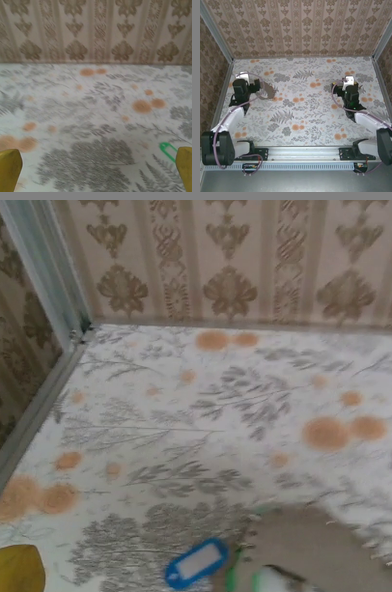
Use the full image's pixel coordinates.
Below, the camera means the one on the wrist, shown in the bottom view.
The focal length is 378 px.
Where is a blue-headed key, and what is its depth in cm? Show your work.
Pixel: (197, 562)
Edges: (165, 580), (228, 546)
Size in the image = √((228 - 165)² + (580 - 546)²) = 72 px
Actual size ≈ 5.1 cm
Distance = focal length × actual size / size in the image = 378 × 5.1 / 72 = 26.8 cm
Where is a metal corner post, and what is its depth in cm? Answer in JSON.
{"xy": [45, 267], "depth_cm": 45.1}
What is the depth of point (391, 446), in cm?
33.4
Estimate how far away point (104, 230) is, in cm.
43.5
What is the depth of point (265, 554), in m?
0.276
